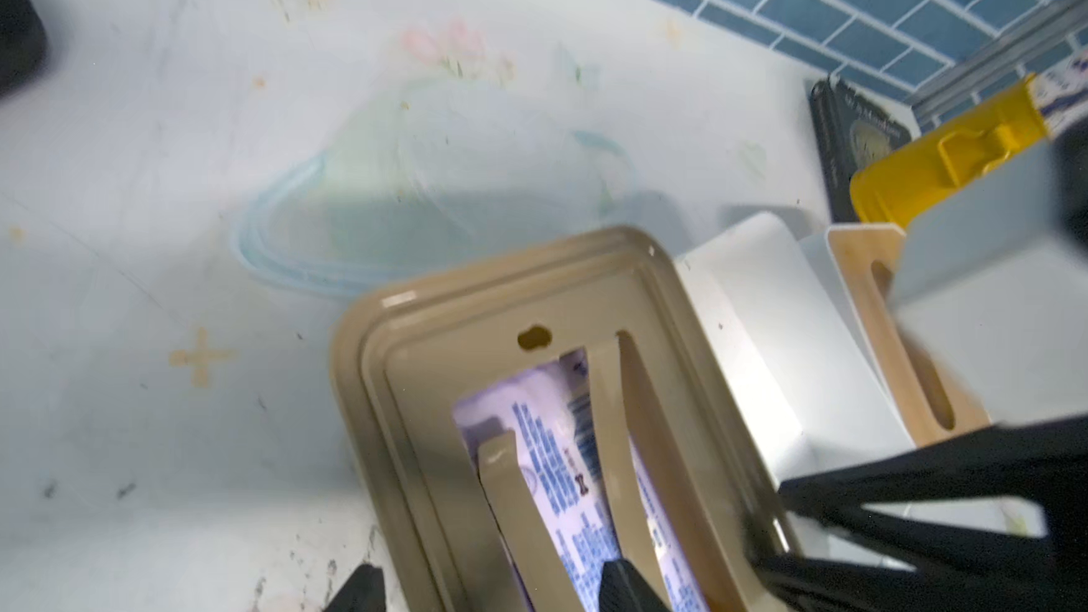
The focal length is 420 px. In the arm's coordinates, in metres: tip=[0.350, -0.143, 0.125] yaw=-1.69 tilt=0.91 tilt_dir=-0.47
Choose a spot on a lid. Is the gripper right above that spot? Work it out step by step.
Lid: pixel (426, 341)
Going straight down, the gripper lands at: (464, 558)
Error right in the image ≈ -0.014 m
Error up in the image ≈ 0.054 m
Image right, in the arm's axes = (cos(yaw), sin(yaw)) = (cos(-1.69), sin(-1.69)) = (-0.119, -0.993)
Image up, in the arm's axes = (-sin(yaw), cos(yaw)) = (0.993, -0.119)
Move = error right · image right + error up · image up = -0.014 · (-0.119, -0.993) + 0.054 · (0.993, -0.119) = (0.055, 0.007) m
Target = tip + move = (0.350, -0.143) + (0.055, 0.007) = (0.405, -0.136) m
Distance to move = √(0.055² + 0.007²) = 0.055 m
Lined up (within 0.02 m)? 0.055 ≥ 0.02, so no
